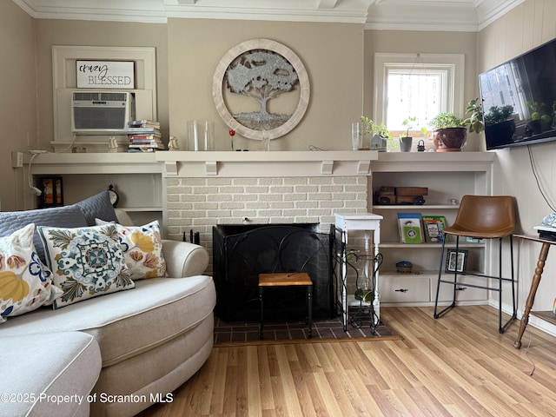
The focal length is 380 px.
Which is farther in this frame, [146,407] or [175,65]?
[175,65]

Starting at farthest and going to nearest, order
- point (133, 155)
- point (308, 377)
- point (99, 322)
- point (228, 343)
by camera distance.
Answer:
point (133, 155)
point (228, 343)
point (308, 377)
point (99, 322)

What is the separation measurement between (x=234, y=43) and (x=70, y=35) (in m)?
1.37

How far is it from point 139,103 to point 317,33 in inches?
63.1

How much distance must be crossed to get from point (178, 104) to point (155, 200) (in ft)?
2.75

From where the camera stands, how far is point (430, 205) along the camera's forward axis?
11.1 feet

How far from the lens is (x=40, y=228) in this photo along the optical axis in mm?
1863

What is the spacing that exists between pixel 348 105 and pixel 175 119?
1.44 metres

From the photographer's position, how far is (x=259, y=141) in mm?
3174

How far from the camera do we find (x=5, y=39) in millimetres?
2701

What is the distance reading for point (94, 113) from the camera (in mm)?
3170

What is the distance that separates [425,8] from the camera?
3.30 meters

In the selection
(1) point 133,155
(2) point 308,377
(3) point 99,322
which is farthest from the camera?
(1) point 133,155

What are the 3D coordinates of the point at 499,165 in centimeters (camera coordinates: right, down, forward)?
(187, -36, 322)

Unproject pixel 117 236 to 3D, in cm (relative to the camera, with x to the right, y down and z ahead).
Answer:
(-89, 16, 213)

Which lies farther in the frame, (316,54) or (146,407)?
(316,54)

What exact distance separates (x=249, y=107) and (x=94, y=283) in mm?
1884

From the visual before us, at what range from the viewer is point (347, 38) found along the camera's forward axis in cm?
316

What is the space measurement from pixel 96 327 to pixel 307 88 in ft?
7.85

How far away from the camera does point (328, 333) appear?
2.65 m

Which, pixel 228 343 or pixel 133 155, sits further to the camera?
pixel 133 155

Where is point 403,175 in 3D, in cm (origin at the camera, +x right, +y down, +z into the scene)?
(115, -31, 349)

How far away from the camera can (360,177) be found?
124 inches
